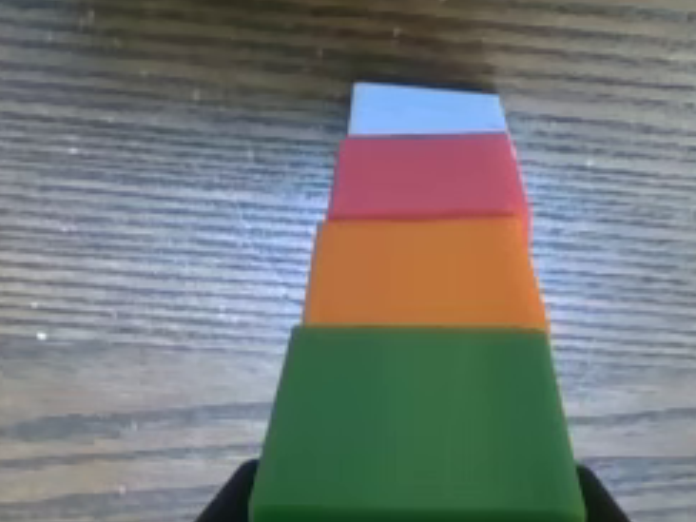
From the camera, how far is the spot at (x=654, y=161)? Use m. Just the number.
0.167
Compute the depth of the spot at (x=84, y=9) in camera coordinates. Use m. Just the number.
0.159
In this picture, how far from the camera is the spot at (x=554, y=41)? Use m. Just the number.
0.158
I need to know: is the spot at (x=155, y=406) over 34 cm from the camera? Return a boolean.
False
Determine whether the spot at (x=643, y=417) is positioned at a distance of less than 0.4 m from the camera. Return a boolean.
True
